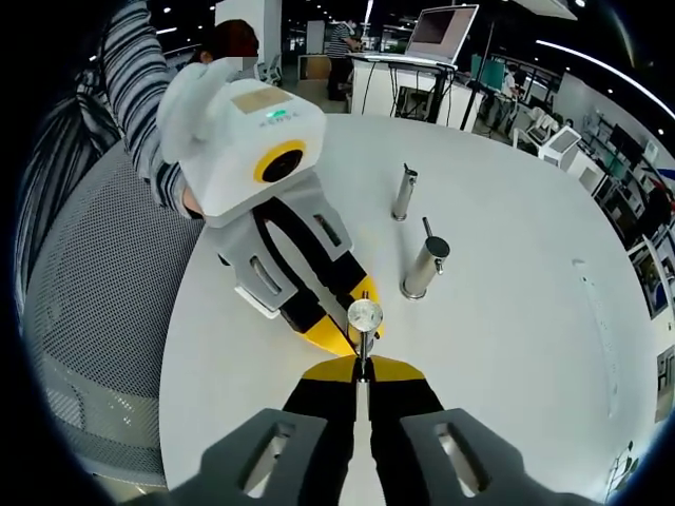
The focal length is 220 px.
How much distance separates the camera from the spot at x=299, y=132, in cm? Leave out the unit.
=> 7.9
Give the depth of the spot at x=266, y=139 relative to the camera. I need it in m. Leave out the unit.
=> 0.072
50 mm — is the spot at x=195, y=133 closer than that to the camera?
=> No.
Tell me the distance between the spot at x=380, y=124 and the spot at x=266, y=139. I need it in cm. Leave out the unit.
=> 45.3
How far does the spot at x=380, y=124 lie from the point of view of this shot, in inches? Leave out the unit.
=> 17.1
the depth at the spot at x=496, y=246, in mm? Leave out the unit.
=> 245
